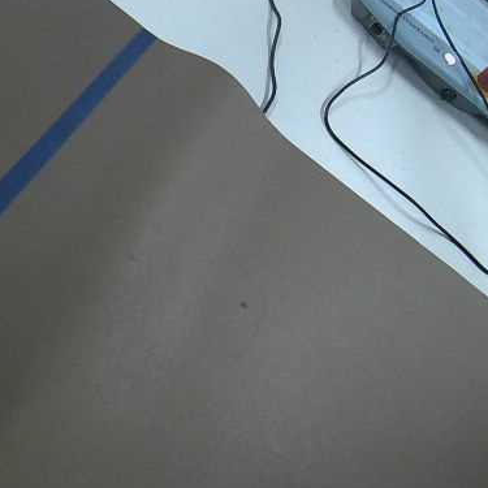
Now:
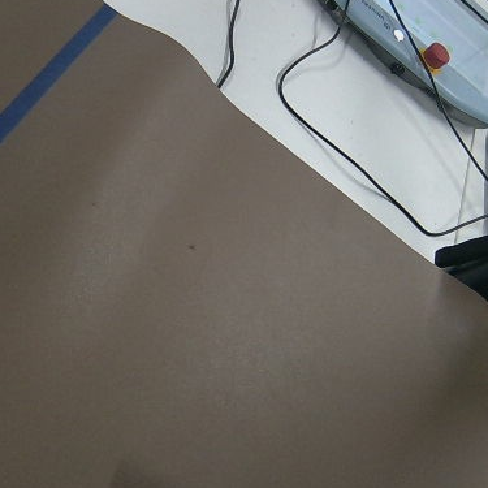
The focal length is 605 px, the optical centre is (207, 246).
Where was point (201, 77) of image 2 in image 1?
[251, 109]
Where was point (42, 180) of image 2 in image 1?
[73, 230]
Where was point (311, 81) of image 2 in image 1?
[358, 109]
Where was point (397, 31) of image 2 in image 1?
[448, 55]
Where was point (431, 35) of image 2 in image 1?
[483, 59]
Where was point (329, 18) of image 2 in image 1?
[375, 43]
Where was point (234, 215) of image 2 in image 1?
[291, 265]
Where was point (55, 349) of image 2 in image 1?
[88, 436]
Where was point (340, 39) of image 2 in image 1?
[387, 64]
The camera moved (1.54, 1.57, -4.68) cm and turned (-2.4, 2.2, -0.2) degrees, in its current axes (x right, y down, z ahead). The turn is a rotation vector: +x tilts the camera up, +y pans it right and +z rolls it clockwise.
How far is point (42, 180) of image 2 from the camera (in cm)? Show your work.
In image 1: (73, 230)
Lens distortion: small
Corrected for the turn = (73, 230) rotated by (2.4, -2.2, 0.2) degrees = (48, 204)
Disparity in y = 204 - 180 = 24 px
Pixels from centre = 204 - 246 = -42 px
Depth = (focal length * move down - pixels from centre * move ahead) / disparity = (605 * 1.57 - (-42) * (-4.68)) / 24 = (949.85 - 196.56) / 24 = 753.29 / 24 = 31.4 cm
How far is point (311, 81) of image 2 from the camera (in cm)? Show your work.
In image 1: (358, 109)
Lens distortion: small
Corrected for the turn = (358, 109) rotated by (2.4, -2.2, 0.2) degrees = (335, 84)
Disparity in x = 335 - 311 = 24 px
Pixels from centre = 335 - 207 = 128 px
Depth = (focal length * move right - pixels from centre * move ahead) / disparity = (605 * 1.54 - 128 * (-4.68)) / 24 = (931.7 - (-599.04)) / 24 = 1530.74 / 24 = 63.8 cm
